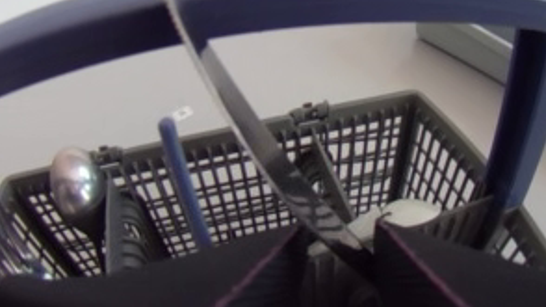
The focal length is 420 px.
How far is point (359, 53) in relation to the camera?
17.69 inches

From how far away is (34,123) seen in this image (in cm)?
40.2

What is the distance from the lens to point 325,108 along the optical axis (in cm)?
19.8

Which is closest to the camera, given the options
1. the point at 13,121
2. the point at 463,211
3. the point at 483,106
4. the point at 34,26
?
the point at 34,26

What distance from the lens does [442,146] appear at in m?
0.19

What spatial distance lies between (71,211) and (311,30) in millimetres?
387

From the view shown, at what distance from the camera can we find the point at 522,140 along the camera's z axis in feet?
0.39

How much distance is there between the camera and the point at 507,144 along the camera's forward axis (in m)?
0.13

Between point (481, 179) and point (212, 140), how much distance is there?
119 millimetres

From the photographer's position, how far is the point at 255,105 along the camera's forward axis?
396 mm

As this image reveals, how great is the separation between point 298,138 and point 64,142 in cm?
28.1

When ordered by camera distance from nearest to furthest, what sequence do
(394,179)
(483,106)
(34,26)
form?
(34,26) < (394,179) < (483,106)

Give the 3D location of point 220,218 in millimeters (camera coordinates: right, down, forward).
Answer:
(-30, 36, 230)

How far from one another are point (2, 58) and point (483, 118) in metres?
0.38

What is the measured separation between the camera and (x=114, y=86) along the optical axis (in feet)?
1.43

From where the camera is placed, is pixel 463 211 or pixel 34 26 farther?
pixel 463 211

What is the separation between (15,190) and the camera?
0.606ft

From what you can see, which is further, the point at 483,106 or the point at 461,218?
the point at 483,106

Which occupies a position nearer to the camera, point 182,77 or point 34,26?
point 34,26

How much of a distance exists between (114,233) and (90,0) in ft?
0.41

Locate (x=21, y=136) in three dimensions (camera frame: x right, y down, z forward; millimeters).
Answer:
(-268, -12, 389)

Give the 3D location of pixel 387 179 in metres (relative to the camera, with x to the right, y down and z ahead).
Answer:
(0.064, 0.015, 0.232)

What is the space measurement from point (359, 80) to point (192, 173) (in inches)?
10.21
